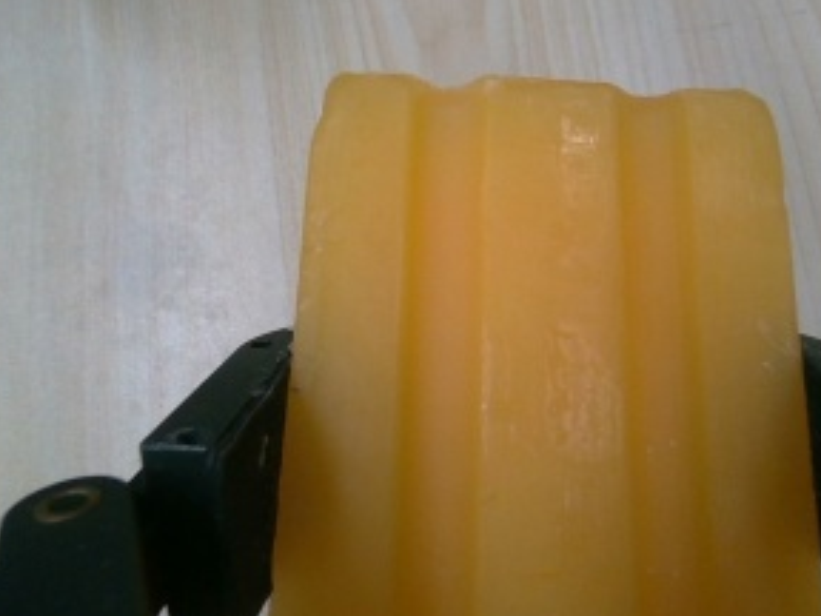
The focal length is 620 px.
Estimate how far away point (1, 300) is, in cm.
17.4
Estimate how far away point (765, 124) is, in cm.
8.9
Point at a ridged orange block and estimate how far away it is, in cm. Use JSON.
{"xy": [545, 506], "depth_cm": 7.5}
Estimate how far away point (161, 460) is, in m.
0.063
